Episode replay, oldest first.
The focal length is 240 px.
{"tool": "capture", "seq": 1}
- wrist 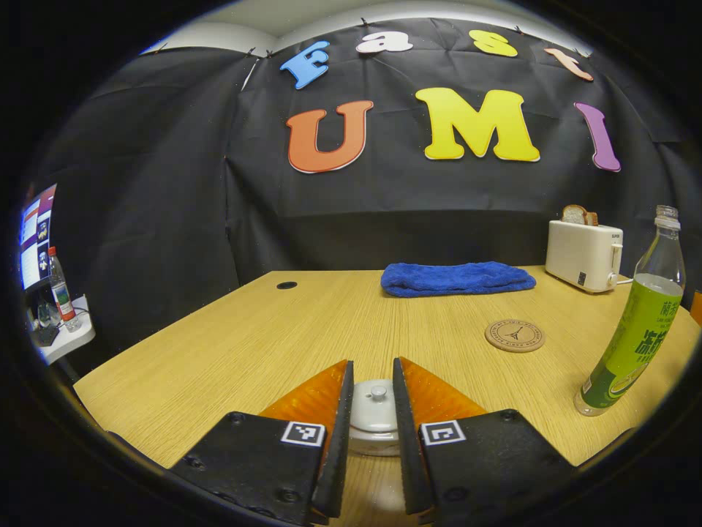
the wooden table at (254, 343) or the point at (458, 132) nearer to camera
Between the wooden table at (254, 343) and the point at (458, 132), the one more in the foreground is the wooden table at (254, 343).
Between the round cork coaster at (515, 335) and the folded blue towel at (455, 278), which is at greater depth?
Of the round cork coaster at (515, 335) and the folded blue towel at (455, 278), the more distant from the viewpoint is the folded blue towel.
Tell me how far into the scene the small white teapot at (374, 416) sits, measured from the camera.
Seen from the camera, the small white teapot at (374, 416) lies at a depth of 92 mm.
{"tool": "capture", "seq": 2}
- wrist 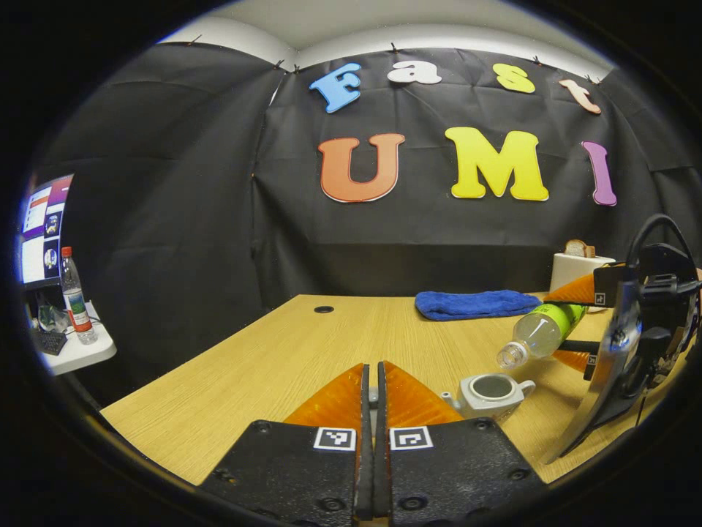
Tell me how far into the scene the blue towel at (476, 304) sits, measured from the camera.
In camera coordinates, the blue towel at (476, 304) has a depth of 514 mm.
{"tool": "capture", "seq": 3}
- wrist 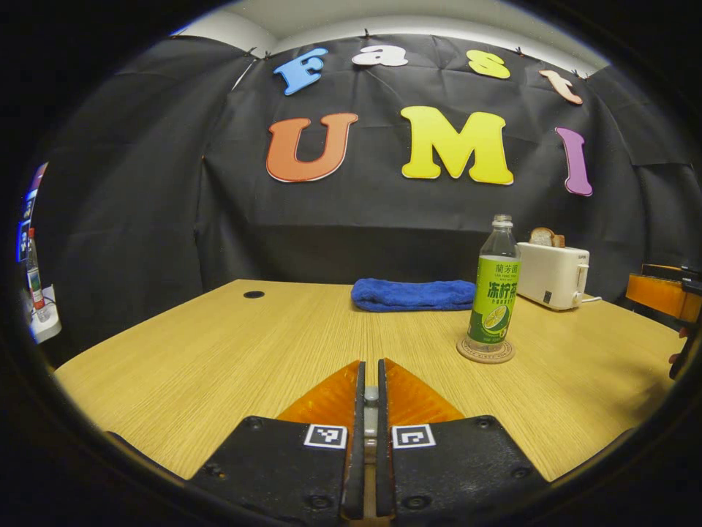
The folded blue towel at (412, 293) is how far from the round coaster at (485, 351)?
The direct distance between the round coaster at (485, 351) and the folded blue towel at (412, 293) works out to 248 mm.
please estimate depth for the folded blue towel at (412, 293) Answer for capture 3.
The distance from the camera to the folded blue towel at (412, 293) is 495 mm.
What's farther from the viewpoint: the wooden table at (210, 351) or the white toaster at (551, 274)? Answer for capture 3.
Comparing how far the wooden table at (210, 351) and the white toaster at (551, 274) are from the camera, the farther is the white toaster.
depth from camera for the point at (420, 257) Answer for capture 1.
The point at (420, 257) sits 616 mm from the camera.
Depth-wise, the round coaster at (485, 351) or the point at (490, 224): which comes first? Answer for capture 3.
Of the round coaster at (485, 351) and the point at (490, 224), the shallower in depth is the round coaster at (485, 351).
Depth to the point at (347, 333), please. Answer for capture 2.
The point at (347, 333) appears at a camera distance of 457 mm.
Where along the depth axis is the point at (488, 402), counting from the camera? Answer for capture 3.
The point at (488, 402) sits 161 mm from the camera.
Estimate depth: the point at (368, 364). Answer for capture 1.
The point at (368, 364) sits 249 mm from the camera.
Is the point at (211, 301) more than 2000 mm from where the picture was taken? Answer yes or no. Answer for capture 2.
no
